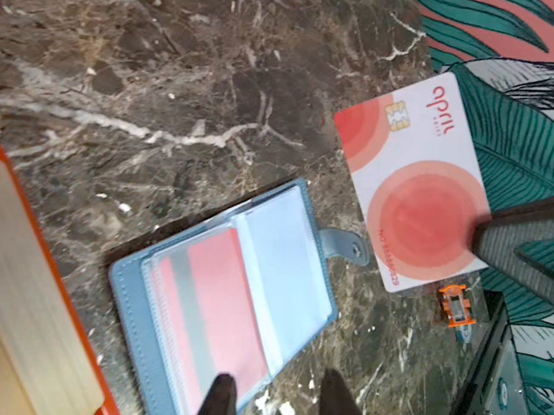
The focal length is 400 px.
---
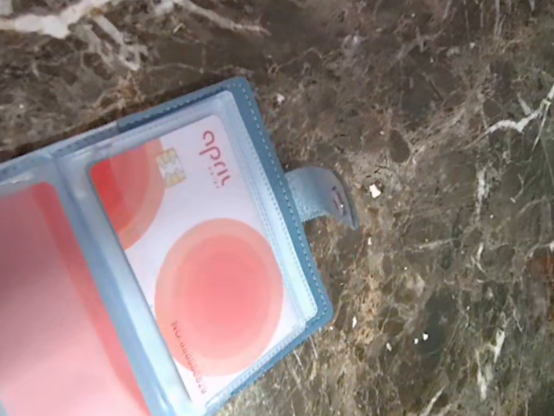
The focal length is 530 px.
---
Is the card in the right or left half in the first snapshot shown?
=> Right.
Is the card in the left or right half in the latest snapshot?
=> Left.
